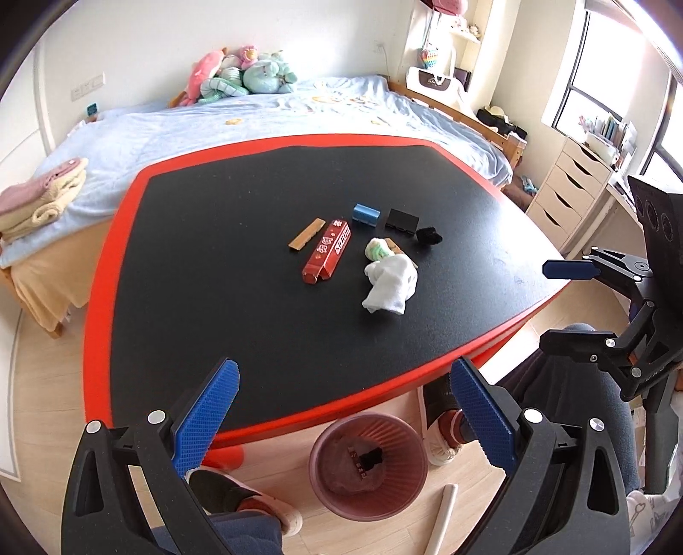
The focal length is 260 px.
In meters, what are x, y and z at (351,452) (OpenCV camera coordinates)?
(0.017, 0.382, 0.532)

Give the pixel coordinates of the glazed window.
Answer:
(597, 89)

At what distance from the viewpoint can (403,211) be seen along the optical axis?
0.356 meters

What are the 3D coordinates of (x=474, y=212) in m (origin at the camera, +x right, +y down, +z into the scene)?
(0.219, -0.129, 0.393)

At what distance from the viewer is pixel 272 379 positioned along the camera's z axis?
193mm

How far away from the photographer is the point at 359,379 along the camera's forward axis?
203 mm

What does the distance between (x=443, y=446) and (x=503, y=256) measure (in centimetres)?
45.3

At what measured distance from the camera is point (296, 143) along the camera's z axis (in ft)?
1.524

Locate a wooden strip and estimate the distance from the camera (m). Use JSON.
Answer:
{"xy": [306, 235], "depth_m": 0.292}

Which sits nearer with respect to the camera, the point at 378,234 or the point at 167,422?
the point at 167,422

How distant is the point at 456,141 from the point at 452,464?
106.5 centimetres

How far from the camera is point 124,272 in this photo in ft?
0.749

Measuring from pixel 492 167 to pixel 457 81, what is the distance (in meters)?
1.127

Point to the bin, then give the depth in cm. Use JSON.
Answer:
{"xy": [368, 465], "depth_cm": 51.6}

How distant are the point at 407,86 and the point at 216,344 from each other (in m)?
1.701

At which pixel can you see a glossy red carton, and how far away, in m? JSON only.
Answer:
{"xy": [327, 250], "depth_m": 0.266}

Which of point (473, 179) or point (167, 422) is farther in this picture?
point (473, 179)

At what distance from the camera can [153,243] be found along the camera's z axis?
0.855ft

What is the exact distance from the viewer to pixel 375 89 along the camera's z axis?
121.9 cm

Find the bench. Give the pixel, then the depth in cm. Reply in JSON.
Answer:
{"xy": [265, 299], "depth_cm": 23.8}

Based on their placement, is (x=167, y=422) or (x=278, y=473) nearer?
(x=167, y=422)

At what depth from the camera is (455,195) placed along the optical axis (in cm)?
41.7
